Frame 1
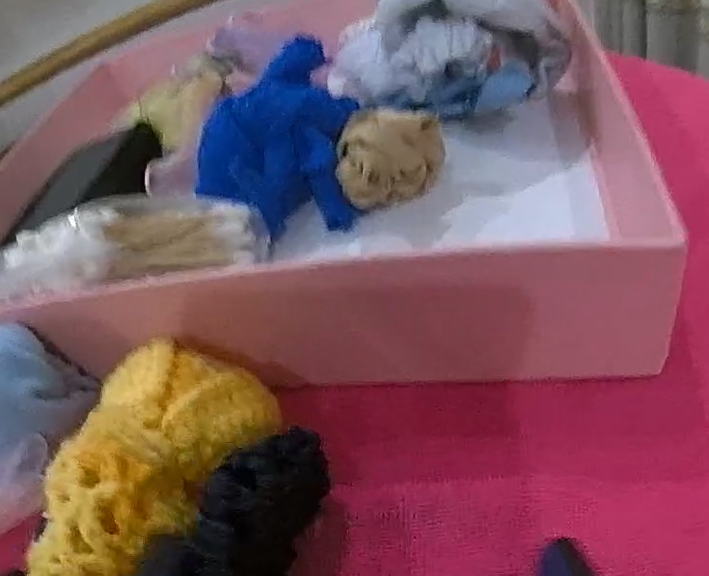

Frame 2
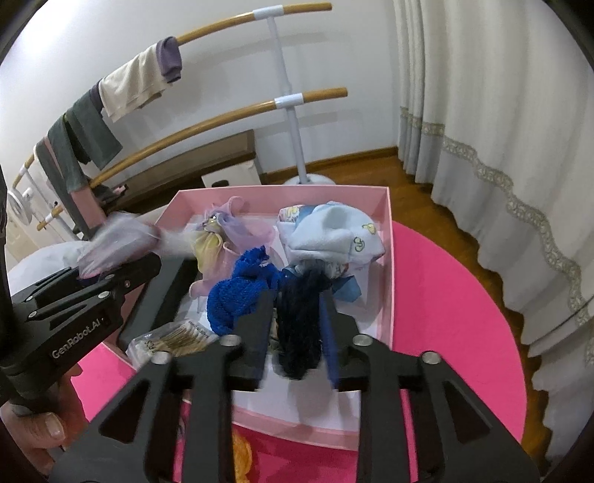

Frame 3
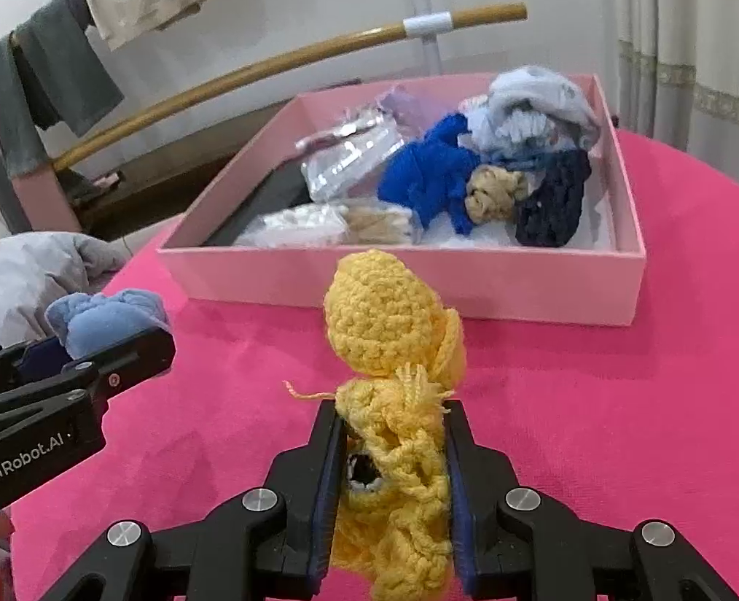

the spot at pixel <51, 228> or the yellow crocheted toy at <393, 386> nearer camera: the yellow crocheted toy at <393, 386>
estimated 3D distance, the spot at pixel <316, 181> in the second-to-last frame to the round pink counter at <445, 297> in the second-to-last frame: 127.7 cm
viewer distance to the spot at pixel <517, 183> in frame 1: 22.3 cm
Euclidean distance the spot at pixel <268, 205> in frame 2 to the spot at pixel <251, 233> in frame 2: 6.0 cm
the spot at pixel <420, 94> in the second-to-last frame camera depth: 91.8 cm
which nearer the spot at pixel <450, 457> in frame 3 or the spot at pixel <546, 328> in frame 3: the spot at pixel <450, 457> in frame 3
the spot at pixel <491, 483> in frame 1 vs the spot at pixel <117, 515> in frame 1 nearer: the spot at pixel <117, 515> in frame 1
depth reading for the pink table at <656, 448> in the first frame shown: 13.5 cm
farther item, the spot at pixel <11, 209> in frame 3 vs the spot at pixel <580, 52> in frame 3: the spot at pixel <580, 52> in frame 3
